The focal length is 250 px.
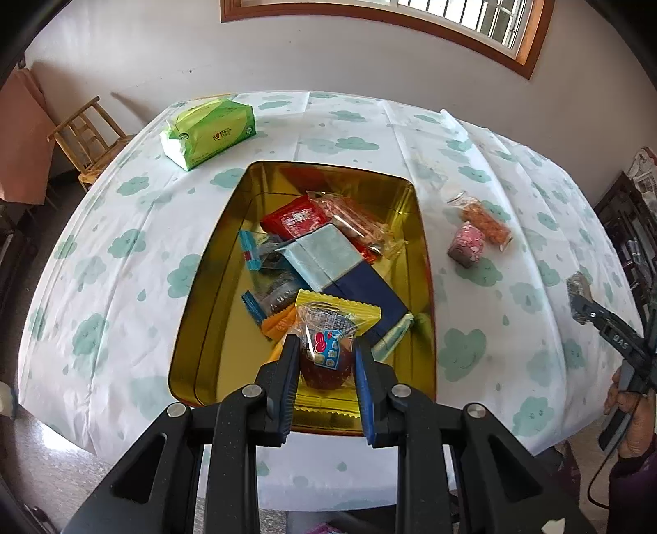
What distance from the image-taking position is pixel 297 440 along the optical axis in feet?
0.53

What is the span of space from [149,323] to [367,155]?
1.177ft

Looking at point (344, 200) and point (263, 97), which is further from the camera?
point (263, 97)

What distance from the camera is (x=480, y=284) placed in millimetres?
247

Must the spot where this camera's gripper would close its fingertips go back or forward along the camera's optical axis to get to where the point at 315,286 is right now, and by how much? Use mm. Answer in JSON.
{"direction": "forward", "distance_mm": 69}

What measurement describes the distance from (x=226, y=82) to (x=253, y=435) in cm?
140.2

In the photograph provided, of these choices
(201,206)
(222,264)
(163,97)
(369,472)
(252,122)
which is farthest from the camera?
(163,97)

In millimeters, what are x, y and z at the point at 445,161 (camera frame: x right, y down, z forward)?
(203, -203, 368)

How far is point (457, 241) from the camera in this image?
0.818 ft

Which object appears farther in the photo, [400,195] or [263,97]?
[263,97]

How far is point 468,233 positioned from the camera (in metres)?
0.25

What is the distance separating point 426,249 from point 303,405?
15.5cm

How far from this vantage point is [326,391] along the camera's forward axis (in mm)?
109

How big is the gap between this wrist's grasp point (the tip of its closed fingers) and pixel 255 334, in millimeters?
94

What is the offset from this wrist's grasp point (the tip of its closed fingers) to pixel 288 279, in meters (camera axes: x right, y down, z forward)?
(-0.032, -0.034, 0.075)

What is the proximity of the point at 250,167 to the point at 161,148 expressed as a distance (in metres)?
0.27

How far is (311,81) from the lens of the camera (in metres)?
0.93

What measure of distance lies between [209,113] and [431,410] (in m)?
0.41

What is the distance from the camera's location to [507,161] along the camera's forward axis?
427 mm

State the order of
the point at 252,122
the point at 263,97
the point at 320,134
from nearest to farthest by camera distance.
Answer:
the point at 252,122 → the point at 320,134 → the point at 263,97

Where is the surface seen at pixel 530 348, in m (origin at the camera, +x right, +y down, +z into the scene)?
(0.230, 0.078, 0.211)

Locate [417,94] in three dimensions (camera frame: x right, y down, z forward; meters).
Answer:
(0.442, -0.910, 0.942)

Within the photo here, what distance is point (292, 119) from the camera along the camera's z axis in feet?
1.29

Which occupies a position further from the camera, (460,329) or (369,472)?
(460,329)

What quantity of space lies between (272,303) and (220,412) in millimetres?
134

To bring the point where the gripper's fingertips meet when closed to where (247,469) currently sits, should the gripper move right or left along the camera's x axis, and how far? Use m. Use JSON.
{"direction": "left", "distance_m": 0.018}

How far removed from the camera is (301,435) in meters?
0.17
